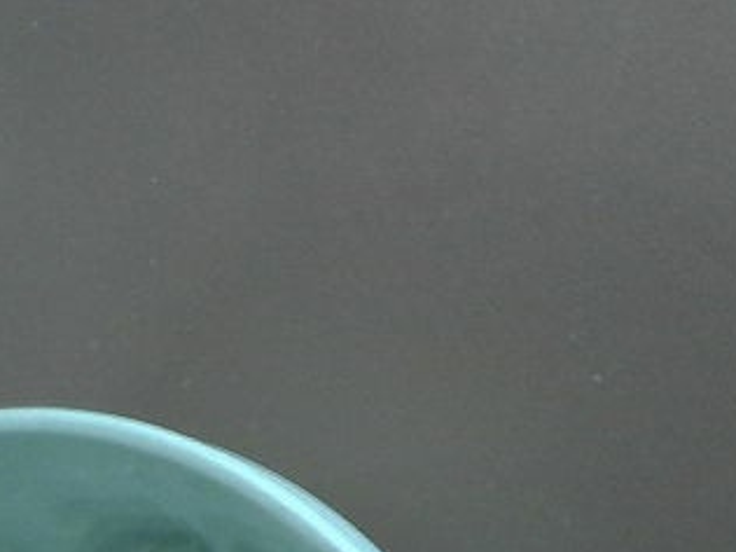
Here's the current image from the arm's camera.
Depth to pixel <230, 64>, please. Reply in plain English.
That's 20 cm.
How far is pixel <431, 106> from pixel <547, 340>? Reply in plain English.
About 5 cm apart.
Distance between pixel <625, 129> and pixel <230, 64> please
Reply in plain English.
It comes to 7 cm.
